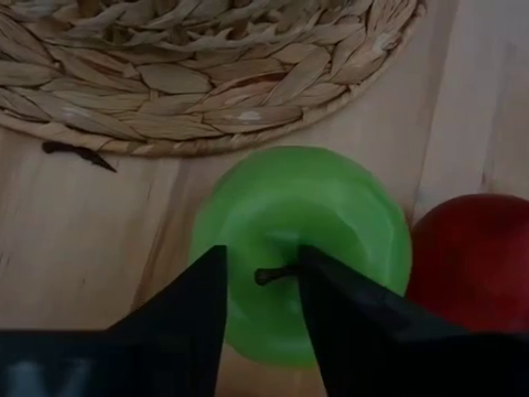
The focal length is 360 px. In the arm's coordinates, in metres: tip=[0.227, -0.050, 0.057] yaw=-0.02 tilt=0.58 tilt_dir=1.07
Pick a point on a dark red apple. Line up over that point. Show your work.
Dark red apple: at (496, 259)
Spot straight below the gripper: (267, 264)
Error right in the image ≈ 0.106 m
Error up in the image ≈ 0.001 m
Image right, in the arm's axes = (cos(yaw), sin(yaw)) = (cos(-0.02), sin(-0.02)) = (1.000, -0.020)
Image up, in the arm's axes = (-sin(yaw), cos(yaw)) = (0.020, 1.000)
Move = error right × image right + error up × image up = 0.106 × (1.000, -0.020) + 0.001 × (0.020, 1.000) = (0.106, -0.001) m
Goal = tip + move = (0.227, -0.050) + (0.106, -0.001) = (0.333, -0.051) m
Distance to move = √(0.106² + (-0.001)²) = 0.106 m
Already lined up (within 0.02 m)? 0.106 ≥ 0.02, so no
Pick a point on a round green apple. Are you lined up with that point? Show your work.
Round green apple: at (298, 248)
Spot straight below the gripper: (267, 264)
Error right in the image ≈ 0.007 m
Error up in the image ≈ 0.004 m
Image right, in the arm's axes = (cos(yaw), sin(yaw)) = (cos(-0.02), sin(-0.02)) = (1.000, -0.020)
Image up, in the arm's axes = (-sin(yaw), cos(yaw)) = (0.020, 1.000)
Move = error right × image right + error up × image up = 0.007 × (1.000, -0.020) + 0.004 × (0.020, 1.000) = (0.007, 0.004) m
Goal = tip + move = (0.227, -0.050) + (0.007, 0.004) = (0.234, -0.046) m
Distance to move = √(0.007² + 0.004²) = 0.008 m
Lined up (within 0.02 m)? 0.008 < 0.02, so yes
